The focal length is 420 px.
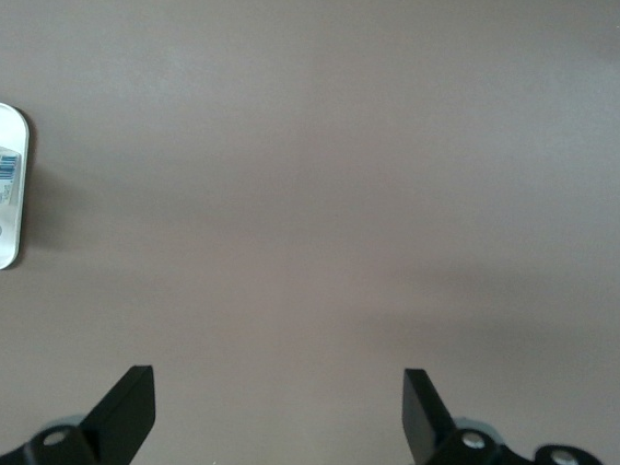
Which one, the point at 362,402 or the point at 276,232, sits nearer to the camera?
the point at 276,232

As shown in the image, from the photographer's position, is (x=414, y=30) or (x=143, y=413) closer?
(x=143, y=413)

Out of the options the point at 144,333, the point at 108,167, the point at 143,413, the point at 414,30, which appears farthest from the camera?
the point at 144,333

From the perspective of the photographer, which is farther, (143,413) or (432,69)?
(432,69)

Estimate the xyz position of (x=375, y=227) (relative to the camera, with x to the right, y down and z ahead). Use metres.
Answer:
(0.084, -0.007, 0.545)

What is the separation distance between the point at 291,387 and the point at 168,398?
17.6cm

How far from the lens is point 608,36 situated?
0.494 metres

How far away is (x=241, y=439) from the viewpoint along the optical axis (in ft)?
1.997

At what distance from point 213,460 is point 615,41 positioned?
76.2 centimetres

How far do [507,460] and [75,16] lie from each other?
0.619 m

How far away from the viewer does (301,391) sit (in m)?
0.591

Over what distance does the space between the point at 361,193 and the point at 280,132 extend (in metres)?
0.127

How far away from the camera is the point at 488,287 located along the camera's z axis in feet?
1.816

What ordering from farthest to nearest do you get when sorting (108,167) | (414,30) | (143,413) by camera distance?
(108,167), (414,30), (143,413)

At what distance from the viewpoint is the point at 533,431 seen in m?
0.587

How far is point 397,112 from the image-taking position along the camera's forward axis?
51.9cm

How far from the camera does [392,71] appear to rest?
0.510 meters

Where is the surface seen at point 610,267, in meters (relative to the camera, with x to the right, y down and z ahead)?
(0.389, 0.045, 0.543)

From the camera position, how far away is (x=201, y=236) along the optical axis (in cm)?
55.6

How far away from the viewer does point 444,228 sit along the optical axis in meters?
0.542

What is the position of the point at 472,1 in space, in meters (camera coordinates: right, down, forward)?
(0.193, -0.274, 0.492)

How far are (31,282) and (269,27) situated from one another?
0.465 meters

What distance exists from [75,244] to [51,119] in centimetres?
16.4
